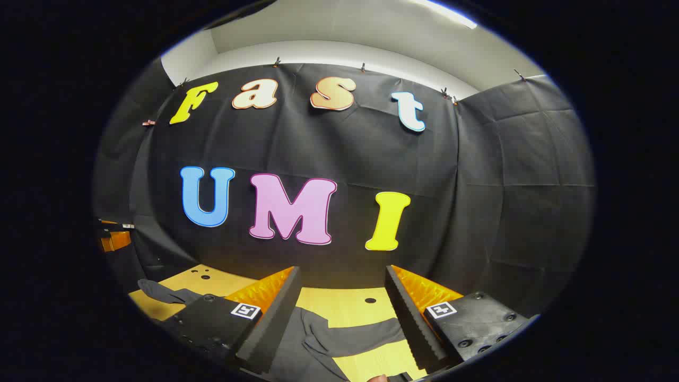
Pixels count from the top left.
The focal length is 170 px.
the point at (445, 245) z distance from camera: 736 mm.
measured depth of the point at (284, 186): 655 mm.
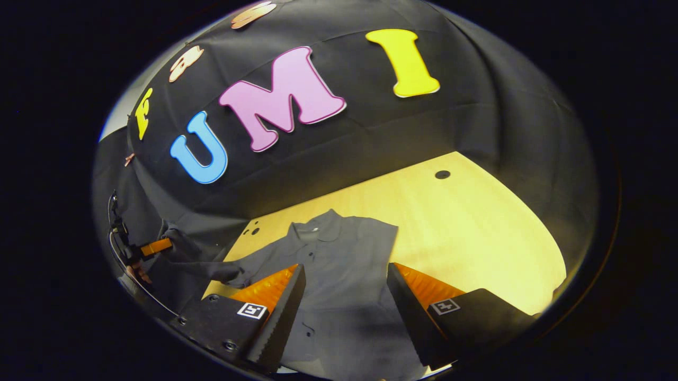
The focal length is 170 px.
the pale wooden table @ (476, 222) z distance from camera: 280 mm.
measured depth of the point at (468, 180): 399 mm.
